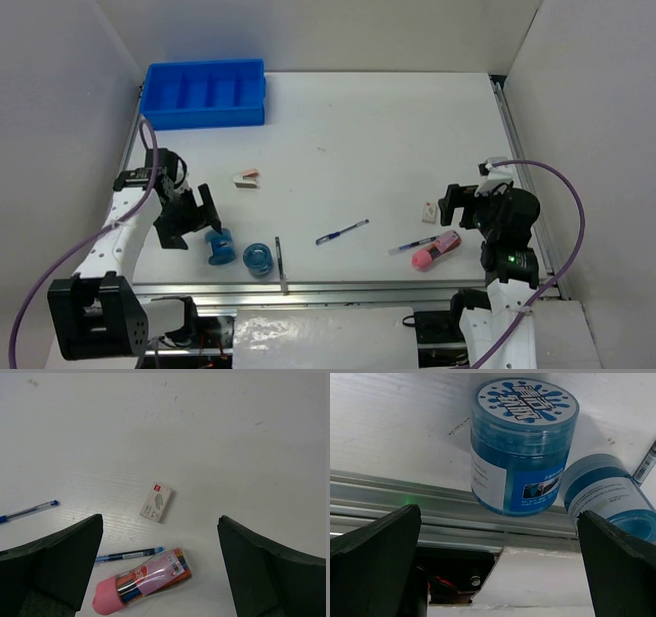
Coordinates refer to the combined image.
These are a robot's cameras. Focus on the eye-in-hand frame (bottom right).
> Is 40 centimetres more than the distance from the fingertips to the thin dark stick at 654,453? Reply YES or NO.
YES
